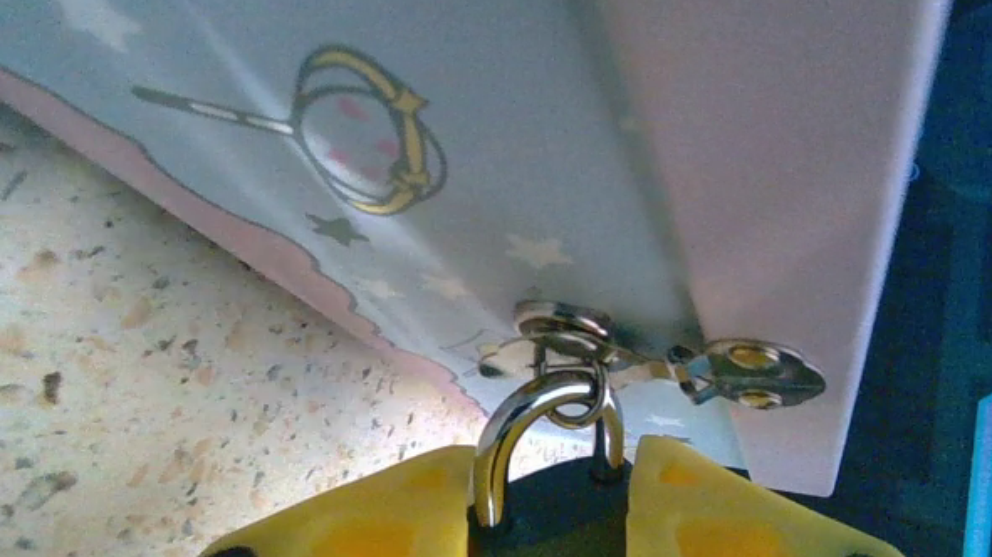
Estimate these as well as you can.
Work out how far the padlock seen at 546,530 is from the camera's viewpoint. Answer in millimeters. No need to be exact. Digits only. 82
